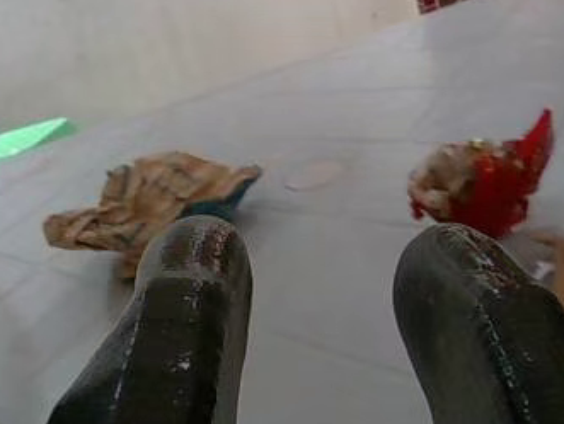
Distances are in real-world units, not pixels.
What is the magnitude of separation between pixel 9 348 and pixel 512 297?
40.4 centimetres

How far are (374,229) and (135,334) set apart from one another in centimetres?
35.4

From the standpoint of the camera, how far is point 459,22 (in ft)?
2.610

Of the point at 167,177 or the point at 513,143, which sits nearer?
the point at 513,143

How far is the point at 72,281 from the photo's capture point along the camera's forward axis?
0.482 m

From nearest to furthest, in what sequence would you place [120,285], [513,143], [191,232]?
[191,232]
[513,143]
[120,285]

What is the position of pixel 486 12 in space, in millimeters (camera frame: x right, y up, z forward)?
(238, 233, 798)

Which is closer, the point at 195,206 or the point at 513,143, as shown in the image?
the point at 513,143

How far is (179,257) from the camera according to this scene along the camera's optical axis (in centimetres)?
8.9

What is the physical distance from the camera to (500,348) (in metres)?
0.071

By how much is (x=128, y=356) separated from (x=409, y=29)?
814mm

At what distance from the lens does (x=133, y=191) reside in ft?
1.614

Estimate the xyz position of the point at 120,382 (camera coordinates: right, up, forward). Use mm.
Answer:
(-15, -16, 65)

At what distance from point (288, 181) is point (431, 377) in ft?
1.430

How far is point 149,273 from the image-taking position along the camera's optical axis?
3.41 inches

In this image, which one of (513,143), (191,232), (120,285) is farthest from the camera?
(120,285)

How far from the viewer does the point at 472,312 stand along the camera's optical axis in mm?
80

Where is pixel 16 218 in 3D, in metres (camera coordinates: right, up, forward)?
(-0.250, -0.006, 0.647)

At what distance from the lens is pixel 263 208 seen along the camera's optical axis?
1.625 feet

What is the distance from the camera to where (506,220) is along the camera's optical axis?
0.360 m

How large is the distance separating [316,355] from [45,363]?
0.549 ft

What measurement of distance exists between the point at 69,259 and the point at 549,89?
392 millimetres

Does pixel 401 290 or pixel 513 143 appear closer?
pixel 401 290
